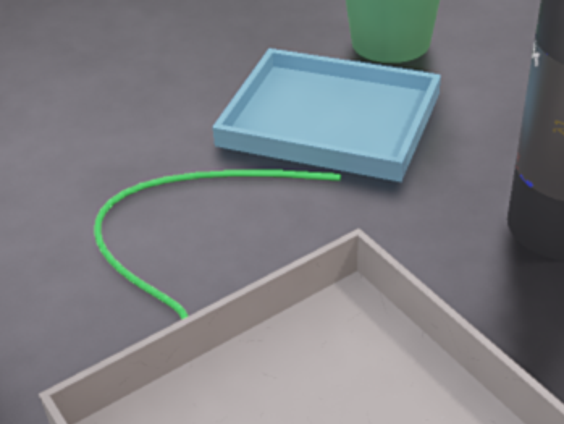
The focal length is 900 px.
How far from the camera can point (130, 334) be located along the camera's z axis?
450 mm

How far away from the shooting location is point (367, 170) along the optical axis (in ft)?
1.750

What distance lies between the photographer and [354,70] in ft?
1.982

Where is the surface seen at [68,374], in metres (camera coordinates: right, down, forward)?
(-0.103, 0.078, 0.432)

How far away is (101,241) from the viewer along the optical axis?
49.8 cm

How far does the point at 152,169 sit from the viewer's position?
55.1 cm

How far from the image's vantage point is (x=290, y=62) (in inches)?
24.37

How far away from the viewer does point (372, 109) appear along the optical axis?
582mm

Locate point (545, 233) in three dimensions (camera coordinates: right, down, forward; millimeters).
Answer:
(137, 11, 468)

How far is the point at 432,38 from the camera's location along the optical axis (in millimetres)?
651

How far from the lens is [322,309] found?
0.452 m
